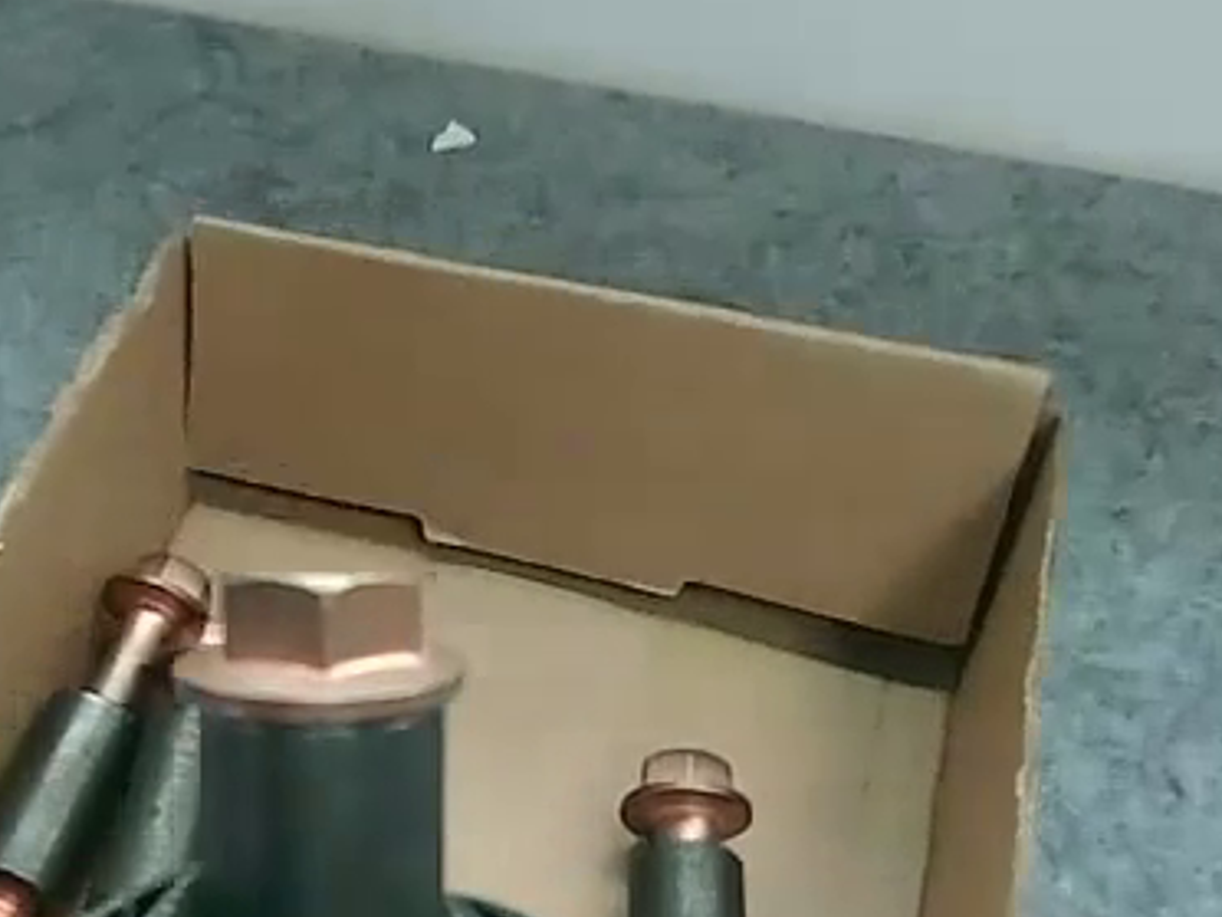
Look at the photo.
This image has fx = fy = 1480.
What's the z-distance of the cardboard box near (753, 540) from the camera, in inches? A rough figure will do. ~10 inches
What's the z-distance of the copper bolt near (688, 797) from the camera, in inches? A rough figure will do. ~9 inches
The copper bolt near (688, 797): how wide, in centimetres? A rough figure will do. ~2 centimetres
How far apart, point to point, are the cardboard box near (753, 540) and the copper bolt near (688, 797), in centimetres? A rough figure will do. ~5 centimetres
